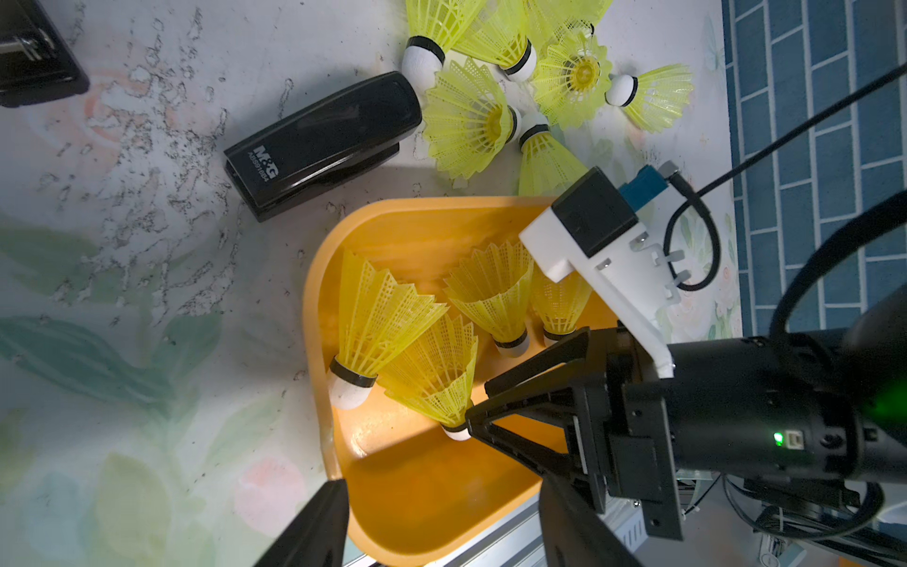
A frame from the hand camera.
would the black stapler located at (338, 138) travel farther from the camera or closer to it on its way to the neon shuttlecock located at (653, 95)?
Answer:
Farther
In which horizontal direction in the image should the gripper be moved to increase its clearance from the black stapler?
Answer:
Right
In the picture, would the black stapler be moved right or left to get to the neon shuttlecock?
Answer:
Right
